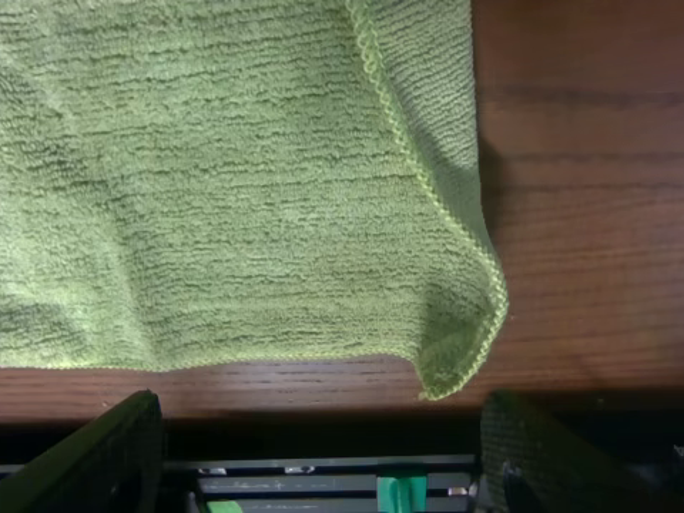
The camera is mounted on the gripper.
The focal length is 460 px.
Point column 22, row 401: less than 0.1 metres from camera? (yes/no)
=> no
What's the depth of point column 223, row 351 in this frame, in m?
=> approximately 0.190 metres
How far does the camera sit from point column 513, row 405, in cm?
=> approximately 8.5 centimetres
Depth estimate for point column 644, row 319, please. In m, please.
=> approximately 0.184 metres
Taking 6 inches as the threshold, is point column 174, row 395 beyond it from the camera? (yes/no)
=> yes
